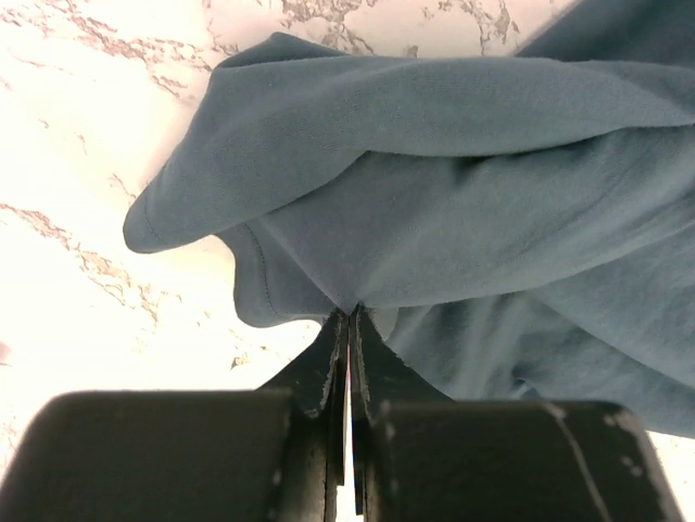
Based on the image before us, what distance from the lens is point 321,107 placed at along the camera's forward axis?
5.31 inches

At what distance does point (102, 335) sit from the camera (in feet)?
0.748

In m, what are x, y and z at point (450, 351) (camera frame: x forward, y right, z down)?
(0.192, 0.043, 0.040)

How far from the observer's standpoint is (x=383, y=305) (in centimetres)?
15.2

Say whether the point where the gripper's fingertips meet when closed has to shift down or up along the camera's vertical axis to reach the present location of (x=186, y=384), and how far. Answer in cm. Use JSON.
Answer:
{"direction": "down", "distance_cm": 5.0}

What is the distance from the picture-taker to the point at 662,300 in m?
0.187

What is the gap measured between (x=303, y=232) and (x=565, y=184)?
0.304 ft

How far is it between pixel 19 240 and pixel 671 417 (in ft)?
1.097

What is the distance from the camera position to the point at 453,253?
0.150 m

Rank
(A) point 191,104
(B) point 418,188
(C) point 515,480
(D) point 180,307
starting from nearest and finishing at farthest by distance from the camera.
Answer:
(C) point 515,480 < (B) point 418,188 < (A) point 191,104 < (D) point 180,307

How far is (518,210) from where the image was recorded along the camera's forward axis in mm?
148

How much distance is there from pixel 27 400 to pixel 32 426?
11.13 inches

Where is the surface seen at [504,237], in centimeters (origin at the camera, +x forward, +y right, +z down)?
(14.9, 5.3, -0.9)

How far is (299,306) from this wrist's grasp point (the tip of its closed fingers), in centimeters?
3.2

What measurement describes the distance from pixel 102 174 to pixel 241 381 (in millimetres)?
126

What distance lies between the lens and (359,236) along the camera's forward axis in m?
0.151

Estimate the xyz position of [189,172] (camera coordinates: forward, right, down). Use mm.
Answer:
(144, -56, -31)

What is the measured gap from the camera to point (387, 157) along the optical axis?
0.153 m

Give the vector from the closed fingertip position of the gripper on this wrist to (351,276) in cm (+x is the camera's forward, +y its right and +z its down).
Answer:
(-0.1, 0.1, -1.4)

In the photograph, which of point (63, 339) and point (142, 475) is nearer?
point (142, 475)

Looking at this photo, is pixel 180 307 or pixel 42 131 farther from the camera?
pixel 180 307

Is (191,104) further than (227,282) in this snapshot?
No

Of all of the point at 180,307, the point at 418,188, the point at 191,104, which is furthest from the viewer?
the point at 180,307

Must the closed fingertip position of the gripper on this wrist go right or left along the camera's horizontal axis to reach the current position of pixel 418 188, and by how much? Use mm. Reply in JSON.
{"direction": "right", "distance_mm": 25}

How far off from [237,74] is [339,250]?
68 millimetres

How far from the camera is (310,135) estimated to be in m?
0.138

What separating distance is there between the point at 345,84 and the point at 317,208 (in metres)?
0.043
